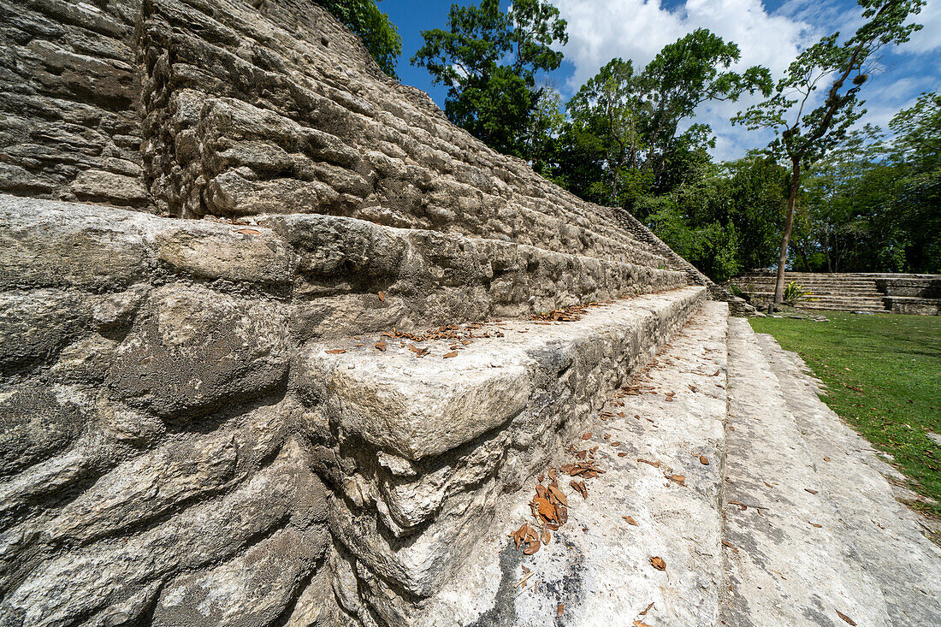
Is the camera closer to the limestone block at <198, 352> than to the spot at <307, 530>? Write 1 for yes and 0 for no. 1
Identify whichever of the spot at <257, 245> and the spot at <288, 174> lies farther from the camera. I think the spot at <288, 174>.
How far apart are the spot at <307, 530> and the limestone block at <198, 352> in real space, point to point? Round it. Approximately 23 inches.
